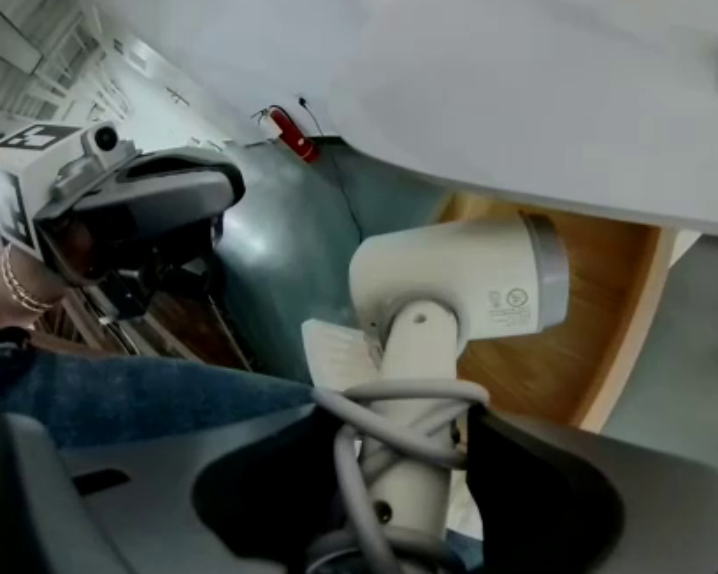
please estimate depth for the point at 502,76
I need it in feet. 0.4 ft
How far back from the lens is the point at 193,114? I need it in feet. 9.4 ft
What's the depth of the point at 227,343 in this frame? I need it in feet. 4.9 ft
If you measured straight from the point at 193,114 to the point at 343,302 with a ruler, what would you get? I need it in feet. 11.1 ft
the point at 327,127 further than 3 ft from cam yes
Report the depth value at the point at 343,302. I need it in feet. 4.4 ft
